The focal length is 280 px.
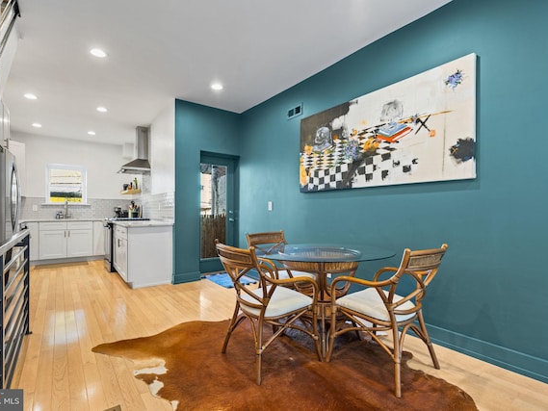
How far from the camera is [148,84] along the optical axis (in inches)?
149

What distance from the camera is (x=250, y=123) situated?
15.6 ft

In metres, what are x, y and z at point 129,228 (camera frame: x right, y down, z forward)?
(-2.05, 0.33, 3.92)

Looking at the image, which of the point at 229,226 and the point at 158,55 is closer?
the point at 158,55

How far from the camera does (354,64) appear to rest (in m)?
3.12

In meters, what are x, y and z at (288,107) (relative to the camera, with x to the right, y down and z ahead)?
(0.20, -1.39, 3.99)

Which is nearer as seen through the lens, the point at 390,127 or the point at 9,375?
the point at 9,375

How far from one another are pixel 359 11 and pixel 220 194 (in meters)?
3.47

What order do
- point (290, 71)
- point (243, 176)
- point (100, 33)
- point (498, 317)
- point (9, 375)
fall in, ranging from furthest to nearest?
point (243, 176) → point (290, 71) → point (100, 33) → point (498, 317) → point (9, 375)

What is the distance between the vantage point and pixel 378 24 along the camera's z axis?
2663 millimetres

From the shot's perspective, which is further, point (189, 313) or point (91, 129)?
point (91, 129)

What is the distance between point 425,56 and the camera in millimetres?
2536

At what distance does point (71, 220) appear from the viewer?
19.0 ft

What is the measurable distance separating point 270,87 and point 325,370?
3480 millimetres

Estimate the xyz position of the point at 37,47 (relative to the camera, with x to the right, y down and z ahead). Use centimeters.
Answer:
(-252, -168, 291)

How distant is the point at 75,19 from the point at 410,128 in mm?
3188

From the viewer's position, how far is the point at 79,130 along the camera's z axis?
5.79m

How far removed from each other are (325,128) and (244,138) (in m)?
1.91

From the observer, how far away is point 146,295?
143 inches

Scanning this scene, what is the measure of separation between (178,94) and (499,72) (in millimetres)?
3742

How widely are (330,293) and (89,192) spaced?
22.1 feet

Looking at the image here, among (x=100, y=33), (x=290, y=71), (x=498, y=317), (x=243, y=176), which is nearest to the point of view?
(x=498, y=317)

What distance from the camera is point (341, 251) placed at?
2.35 m
